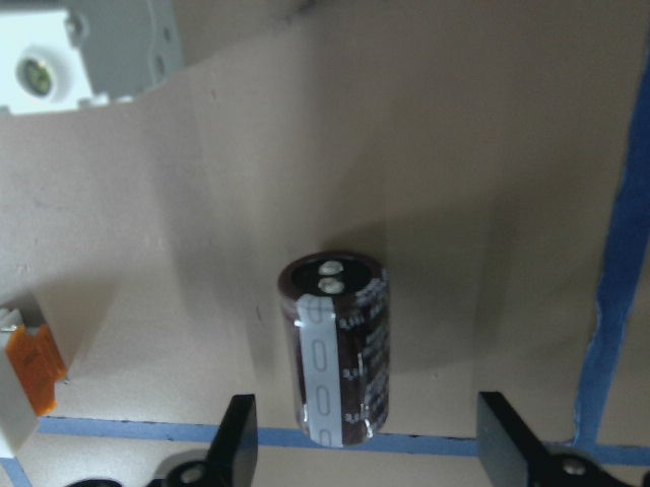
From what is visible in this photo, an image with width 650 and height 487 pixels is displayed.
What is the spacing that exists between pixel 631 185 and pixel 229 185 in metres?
0.11

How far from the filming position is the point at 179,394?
179 mm

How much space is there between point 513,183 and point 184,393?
0.451ft

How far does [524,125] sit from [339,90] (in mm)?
48

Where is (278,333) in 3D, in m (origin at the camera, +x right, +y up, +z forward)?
(-0.017, -0.031, 0.159)

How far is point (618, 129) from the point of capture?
4.58 inches

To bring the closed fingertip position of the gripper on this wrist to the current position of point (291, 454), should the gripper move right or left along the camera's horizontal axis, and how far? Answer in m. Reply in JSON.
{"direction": "left", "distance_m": 0.027}

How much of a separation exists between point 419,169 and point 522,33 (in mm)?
40

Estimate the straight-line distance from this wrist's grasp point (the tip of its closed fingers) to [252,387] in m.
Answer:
0.04

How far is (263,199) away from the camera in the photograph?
0.14 meters

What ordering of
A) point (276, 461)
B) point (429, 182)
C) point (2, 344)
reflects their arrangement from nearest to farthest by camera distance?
point (429, 182) → point (2, 344) → point (276, 461)

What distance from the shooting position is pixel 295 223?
0.14 m

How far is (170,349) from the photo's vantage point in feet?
0.55

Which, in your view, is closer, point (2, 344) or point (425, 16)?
point (425, 16)

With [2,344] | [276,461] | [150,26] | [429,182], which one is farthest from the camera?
[276,461]

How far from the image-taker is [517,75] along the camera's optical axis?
11.4 cm

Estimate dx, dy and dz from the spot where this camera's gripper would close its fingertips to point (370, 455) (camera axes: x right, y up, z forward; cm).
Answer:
(0.4, -2.3, 2.0)

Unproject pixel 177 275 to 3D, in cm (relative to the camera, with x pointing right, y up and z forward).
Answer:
(-5.0, -1.1, 15.3)

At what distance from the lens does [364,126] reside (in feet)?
0.41

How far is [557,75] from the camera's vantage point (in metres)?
0.11

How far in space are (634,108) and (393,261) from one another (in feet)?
0.24

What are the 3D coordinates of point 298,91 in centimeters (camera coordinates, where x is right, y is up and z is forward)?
(-0.8, 3.9, 12.2)

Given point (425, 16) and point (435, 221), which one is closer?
point (425, 16)

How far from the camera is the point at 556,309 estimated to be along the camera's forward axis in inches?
5.58

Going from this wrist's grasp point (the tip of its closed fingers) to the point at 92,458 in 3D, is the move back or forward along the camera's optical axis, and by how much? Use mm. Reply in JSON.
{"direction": "forward", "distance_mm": 42}

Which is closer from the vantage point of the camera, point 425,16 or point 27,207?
point 425,16

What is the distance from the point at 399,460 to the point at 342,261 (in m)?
0.09
